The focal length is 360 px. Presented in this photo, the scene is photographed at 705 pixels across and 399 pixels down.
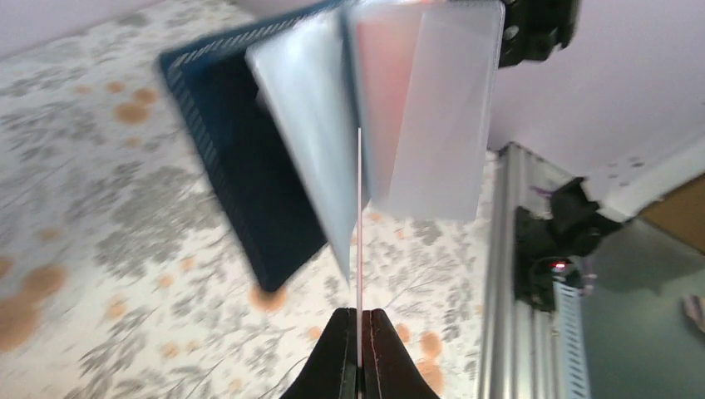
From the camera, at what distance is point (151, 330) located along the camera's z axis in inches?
13.06

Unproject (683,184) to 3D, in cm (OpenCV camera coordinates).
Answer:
(39.1, -1.7, 42.2)

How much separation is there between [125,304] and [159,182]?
151mm

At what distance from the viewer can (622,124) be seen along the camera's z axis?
2.349ft

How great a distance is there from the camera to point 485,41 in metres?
0.126

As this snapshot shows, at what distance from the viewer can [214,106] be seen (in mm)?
115

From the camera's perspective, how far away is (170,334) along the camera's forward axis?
1.102 feet

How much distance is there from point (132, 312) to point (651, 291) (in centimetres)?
82.9

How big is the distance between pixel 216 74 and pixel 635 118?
0.846 metres

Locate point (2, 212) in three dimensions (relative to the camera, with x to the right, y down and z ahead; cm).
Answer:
(-34.1, 1.3, 34.5)

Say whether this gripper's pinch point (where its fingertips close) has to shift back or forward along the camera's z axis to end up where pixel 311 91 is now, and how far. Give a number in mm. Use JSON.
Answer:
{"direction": "forward", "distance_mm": 33}

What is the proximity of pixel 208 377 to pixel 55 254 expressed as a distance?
188 millimetres

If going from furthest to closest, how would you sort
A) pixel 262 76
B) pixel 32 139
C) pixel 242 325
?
pixel 32 139 → pixel 242 325 → pixel 262 76

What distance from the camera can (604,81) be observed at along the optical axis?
676 mm

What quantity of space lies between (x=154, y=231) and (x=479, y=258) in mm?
444

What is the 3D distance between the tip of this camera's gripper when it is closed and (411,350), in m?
0.357

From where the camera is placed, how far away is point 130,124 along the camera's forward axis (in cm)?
46.2

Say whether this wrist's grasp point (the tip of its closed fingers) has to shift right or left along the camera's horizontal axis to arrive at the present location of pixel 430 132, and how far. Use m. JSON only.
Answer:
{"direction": "right", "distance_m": 0.031}

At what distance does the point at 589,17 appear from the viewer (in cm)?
61.8

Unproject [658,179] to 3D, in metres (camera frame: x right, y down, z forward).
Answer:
(0.362, -0.023, 0.423)

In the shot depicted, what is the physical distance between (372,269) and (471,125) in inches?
13.59

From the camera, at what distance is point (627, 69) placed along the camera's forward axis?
0.651 m

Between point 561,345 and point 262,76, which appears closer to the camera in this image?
point 262,76

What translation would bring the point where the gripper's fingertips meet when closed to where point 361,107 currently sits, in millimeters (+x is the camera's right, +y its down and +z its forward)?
(1, -74, 63)

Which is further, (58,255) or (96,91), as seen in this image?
(96,91)

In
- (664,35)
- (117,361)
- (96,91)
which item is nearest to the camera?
(117,361)

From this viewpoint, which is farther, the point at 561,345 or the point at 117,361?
the point at 561,345
